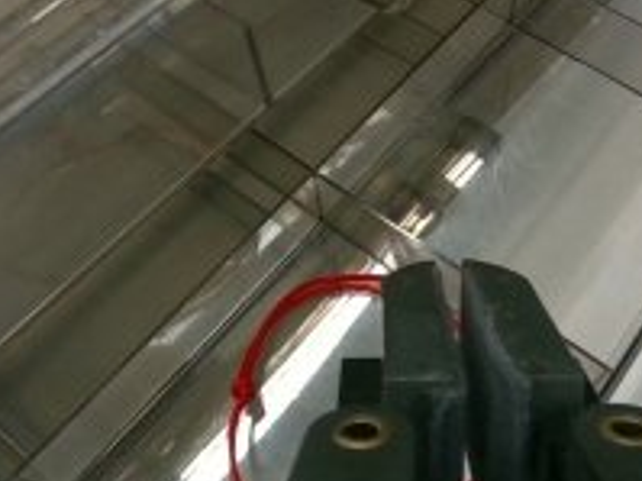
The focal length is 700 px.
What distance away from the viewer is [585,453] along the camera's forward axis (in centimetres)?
6.3

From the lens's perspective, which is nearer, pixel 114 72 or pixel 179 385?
pixel 114 72

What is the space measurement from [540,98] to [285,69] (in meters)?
0.12

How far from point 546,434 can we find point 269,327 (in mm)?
112

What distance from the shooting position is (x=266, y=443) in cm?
16.5

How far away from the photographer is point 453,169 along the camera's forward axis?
0.640ft

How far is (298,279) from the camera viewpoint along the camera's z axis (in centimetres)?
18.4

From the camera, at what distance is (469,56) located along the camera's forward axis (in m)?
0.17

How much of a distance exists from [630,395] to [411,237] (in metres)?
0.07

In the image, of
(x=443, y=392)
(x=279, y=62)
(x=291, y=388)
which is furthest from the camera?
(x=291, y=388)

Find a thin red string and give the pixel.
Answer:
(243, 388)

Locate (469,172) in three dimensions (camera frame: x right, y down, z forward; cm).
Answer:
(4.2, -1.9, 19.7)

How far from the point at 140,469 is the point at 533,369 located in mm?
116

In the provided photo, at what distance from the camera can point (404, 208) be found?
191 mm

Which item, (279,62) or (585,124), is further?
(585,124)

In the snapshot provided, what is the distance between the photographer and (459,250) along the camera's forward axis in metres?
0.19

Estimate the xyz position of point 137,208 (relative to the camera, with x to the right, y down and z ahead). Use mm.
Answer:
(-28, -5, 112)

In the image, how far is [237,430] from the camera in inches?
6.59
